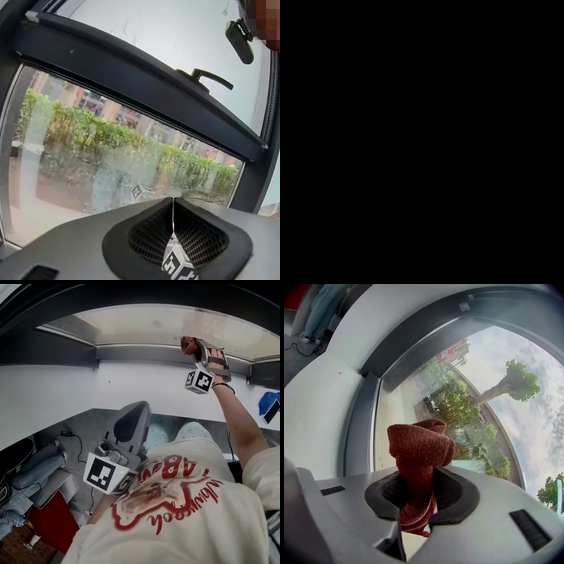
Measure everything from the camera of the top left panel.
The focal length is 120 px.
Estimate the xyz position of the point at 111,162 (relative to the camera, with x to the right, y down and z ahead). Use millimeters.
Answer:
(-80, 61, 342)

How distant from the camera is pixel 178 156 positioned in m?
0.367

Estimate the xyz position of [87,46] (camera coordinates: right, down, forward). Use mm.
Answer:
(-107, -171, 197)

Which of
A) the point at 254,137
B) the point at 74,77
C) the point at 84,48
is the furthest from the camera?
the point at 254,137

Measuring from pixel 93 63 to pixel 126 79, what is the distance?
68 millimetres

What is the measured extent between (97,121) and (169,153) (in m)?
0.220

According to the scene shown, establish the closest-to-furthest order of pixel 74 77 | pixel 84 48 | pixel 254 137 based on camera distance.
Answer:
pixel 84 48, pixel 74 77, pixel 254 137

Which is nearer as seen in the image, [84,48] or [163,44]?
[84,48]

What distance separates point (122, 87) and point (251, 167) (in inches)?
22.05

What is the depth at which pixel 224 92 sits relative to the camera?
33.2 centimetres

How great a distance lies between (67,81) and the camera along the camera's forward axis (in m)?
0.276

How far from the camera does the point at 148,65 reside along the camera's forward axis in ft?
0.725

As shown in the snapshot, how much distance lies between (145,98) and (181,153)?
0.709 feet

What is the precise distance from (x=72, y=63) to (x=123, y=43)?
0.331 feet

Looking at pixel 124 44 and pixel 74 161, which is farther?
pixel 74 161

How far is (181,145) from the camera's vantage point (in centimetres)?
36.1

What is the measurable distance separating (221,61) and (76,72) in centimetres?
43.5

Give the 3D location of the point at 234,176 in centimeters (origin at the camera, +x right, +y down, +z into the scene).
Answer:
(41.4, 17.0, 43.3)

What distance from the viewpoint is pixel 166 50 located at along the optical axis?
0.924 ft

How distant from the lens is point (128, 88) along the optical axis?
22.6 centimetres

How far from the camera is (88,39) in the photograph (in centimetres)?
19.3

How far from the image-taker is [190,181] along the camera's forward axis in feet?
1.284

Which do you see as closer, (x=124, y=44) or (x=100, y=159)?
(x=124, y=44)
